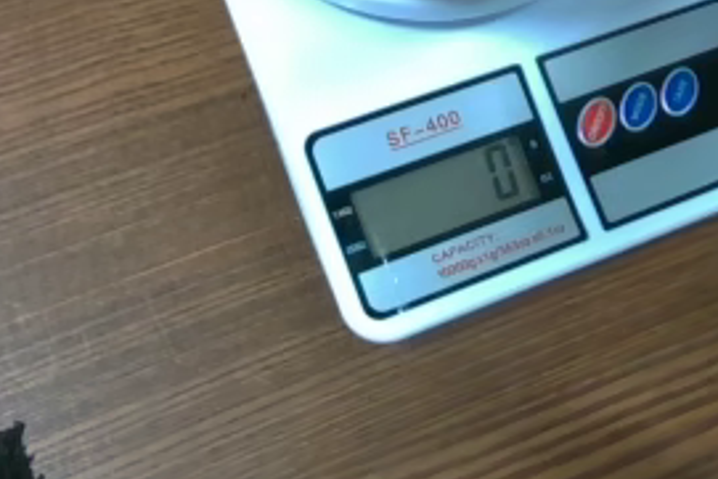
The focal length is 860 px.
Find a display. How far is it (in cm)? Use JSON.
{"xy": [472, 183], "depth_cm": 24.7}
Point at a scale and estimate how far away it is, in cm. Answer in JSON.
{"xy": [510, 141], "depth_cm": 25.1}
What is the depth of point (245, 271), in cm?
25.2
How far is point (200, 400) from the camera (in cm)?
24.1
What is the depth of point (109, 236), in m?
0.250
